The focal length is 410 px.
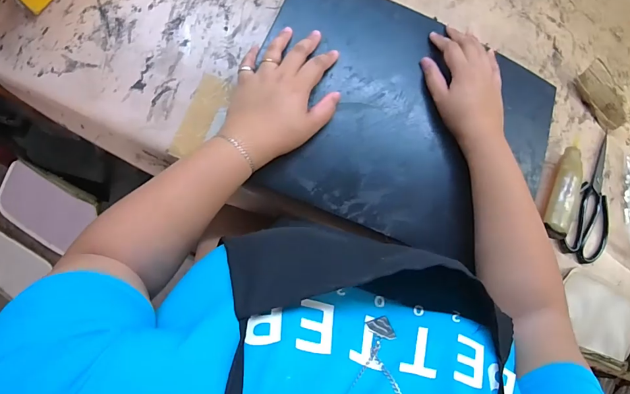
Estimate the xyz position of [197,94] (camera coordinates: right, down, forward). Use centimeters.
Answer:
(-14.6, -12.8, 48.0)

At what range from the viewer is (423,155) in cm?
47.7

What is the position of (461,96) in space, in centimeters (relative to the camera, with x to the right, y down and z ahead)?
(17.4, -11.6, 44.5)

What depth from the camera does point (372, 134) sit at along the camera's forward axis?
47.6cm

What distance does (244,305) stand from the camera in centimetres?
25.7

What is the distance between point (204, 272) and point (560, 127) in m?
0.53

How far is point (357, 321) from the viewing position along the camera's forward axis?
0.884 ft

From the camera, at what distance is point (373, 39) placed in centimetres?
48.4

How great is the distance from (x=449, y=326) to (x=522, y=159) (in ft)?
1.03

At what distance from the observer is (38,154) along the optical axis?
41.65 inches

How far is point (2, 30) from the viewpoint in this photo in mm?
455

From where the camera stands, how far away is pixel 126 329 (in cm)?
21.4

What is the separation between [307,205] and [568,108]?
432 millimetres

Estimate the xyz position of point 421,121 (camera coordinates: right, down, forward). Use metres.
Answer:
(0.133, -0.092, 0.486)

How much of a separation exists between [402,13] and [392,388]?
0.45 metres

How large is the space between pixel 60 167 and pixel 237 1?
3.006ft

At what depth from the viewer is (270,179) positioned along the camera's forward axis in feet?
1.52
